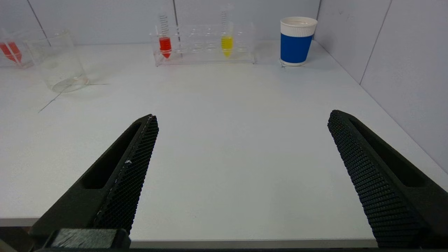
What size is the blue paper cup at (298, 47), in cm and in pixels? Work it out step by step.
True span ≈ 11.1 cm
Edges: (298, 65), (299, 17)
Span in the image = √((299 - 298)² + (65 - 17)²) = 48 px
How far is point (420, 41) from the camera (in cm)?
30.4
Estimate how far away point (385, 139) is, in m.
0.326
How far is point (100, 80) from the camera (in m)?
0.497
